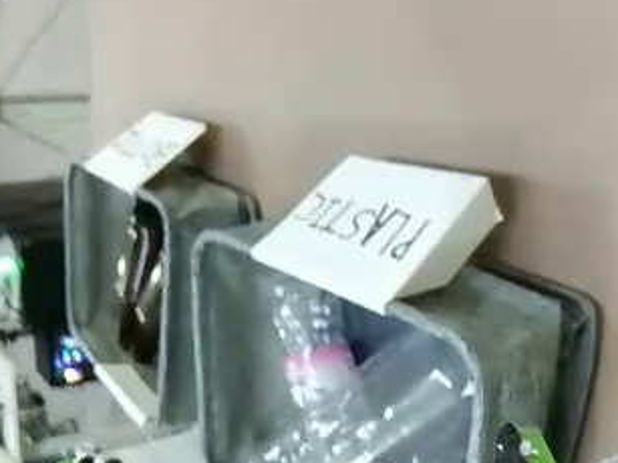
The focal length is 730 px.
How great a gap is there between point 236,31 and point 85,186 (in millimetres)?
292

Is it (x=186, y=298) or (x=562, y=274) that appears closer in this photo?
(x=562, y=274)

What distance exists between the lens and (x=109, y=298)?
865 mm

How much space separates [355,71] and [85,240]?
0.447 m

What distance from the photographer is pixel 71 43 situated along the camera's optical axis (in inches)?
128.14

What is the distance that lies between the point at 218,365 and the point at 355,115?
0.737 feet

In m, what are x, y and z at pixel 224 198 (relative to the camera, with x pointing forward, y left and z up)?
(0.633, 0.073, 0.029)

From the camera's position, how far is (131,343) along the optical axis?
783 mm

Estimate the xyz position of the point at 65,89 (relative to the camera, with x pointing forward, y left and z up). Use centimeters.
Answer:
(328.5, 113.4, 68.1)

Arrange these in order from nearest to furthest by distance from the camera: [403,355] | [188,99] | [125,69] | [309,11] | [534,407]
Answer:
[534,407], [403,355], [309,11], [188,99], [125,69]

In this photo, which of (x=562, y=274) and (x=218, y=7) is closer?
(x=562, y=274)

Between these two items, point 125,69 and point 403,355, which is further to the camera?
point 125,69

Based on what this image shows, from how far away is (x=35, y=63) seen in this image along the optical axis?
10.430 feet

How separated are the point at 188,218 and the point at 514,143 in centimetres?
28.6

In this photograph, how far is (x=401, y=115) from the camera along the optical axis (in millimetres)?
498

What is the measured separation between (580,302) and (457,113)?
0.144 metres

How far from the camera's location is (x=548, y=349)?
0.362m

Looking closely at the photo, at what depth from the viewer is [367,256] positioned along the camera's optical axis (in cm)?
40.7

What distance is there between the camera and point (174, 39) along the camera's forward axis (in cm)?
74.7

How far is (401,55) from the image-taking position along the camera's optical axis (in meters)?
0.491

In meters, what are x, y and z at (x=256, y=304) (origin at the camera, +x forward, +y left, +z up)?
(0.584, 0.042, -0.059)

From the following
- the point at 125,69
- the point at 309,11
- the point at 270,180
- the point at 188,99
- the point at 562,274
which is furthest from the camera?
the point at 125,69

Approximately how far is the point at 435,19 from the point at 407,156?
0.311ft
